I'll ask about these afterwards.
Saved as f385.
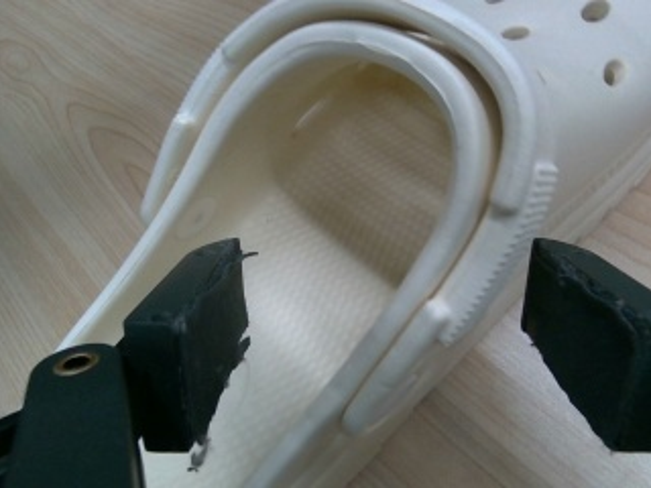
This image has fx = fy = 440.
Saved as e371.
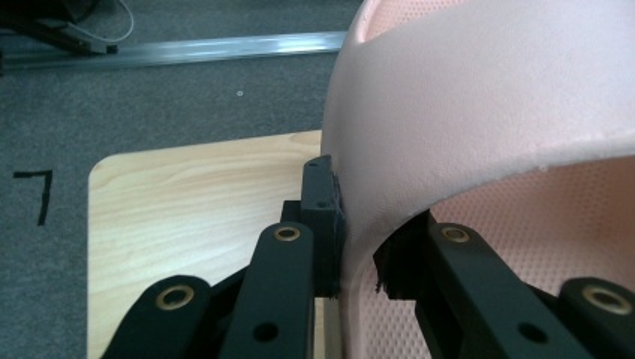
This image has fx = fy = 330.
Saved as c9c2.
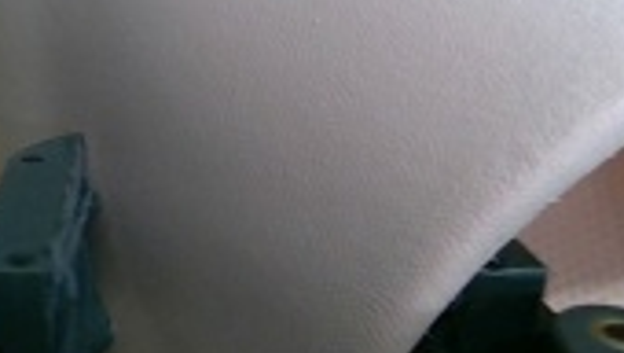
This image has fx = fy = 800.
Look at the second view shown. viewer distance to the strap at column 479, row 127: 6.6 cm
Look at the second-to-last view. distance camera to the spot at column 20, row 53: 103.3 cm
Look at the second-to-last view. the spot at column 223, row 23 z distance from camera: 118.9 cm
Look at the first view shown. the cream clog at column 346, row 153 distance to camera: 19.4 cm
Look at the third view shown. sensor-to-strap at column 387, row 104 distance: 8.5 cm
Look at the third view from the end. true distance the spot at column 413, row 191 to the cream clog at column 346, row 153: 3.6 cm
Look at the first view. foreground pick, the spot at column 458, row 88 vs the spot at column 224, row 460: The spot at column 458, row 88
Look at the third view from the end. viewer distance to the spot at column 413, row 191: 17.8 cm
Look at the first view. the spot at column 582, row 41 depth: 10.7 cm
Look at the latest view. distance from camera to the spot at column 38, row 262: 7.3 cm
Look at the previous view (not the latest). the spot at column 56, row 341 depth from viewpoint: 81.6 cm
